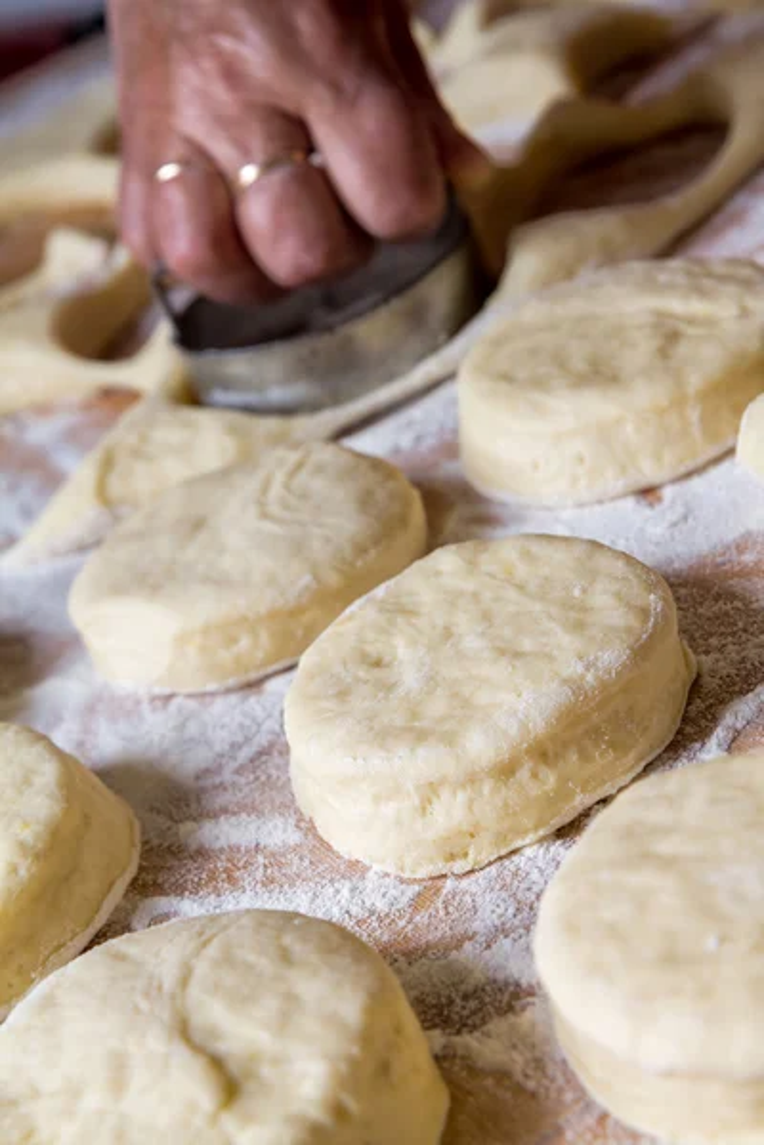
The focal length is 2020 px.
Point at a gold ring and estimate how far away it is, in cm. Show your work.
Pixel: (274, 165)
Opposite edges: (237, 178), (318, 153)
Size in the image = √((318 - 237)² + (178 - 153)²) = 85 px
Real size ≈ 2.0 cm
Distance = focal length × real size / size in the image = 2020 × 2.0 / 85 = 47.5 cm
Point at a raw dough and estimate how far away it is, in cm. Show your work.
Pixel: (484, 701)
Opposite edges: (297, 796), (671, 605)
Size in the image = √((671 - 297)² + (796 - 605)²) = 420 px
Real size ≈ 7.5 cm
Distance = focal length × real size / size in the image = 2020 × 7.5 / 420 = 36.1 cm
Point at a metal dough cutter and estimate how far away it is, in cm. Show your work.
Pixel: (331, 327)
Opposite edges: (190, 369), (476, 281)
Size in the image = √((476 - 190)² + (369 - 281)²) = 299 px
Real size ≈ 7.2 cm
Distance = focal length × real size / size in the image = 2020 × 7.2 / 299 = 48.6 cm
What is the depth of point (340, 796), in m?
0.36
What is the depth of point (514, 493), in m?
0.43
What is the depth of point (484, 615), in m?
0.38
